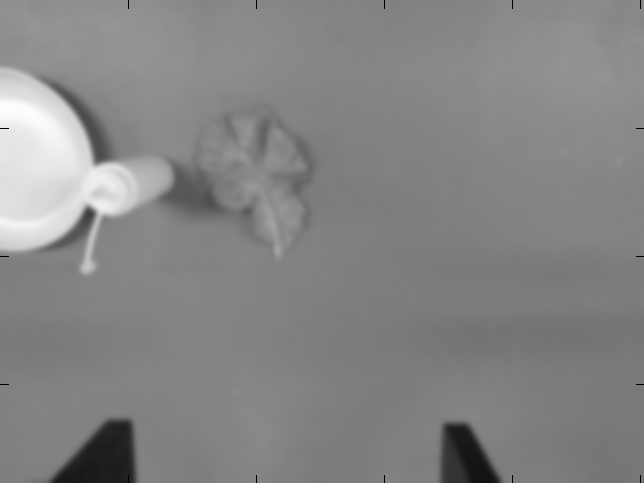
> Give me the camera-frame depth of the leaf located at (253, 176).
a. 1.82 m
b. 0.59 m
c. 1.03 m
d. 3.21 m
b
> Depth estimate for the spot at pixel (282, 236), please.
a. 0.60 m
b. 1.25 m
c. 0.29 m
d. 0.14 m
a
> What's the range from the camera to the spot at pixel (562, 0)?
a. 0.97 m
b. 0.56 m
b
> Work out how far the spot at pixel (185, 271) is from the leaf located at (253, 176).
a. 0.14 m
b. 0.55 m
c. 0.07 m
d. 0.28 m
a
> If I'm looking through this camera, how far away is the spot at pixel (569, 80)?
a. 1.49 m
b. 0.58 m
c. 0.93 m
b
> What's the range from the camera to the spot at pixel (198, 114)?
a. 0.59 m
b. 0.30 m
a
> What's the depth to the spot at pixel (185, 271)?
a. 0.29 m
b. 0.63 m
b
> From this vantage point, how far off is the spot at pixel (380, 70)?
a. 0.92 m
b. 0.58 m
b
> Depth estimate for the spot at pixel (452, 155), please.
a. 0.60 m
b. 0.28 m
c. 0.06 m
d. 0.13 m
a
